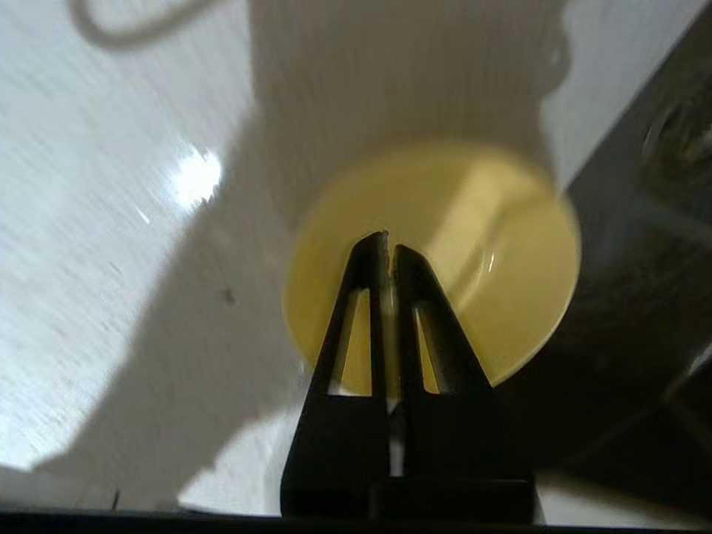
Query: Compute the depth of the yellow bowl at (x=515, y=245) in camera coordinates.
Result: That's 0.241 m.
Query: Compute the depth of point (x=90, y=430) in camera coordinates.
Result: That's 0.278 m.
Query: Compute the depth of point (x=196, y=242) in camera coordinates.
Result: That's 0.241 m.
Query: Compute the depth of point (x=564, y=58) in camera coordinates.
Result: That's 0.232 m.
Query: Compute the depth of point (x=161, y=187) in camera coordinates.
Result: That's 0.226 m.
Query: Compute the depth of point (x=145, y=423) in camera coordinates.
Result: That's 0.283 m.
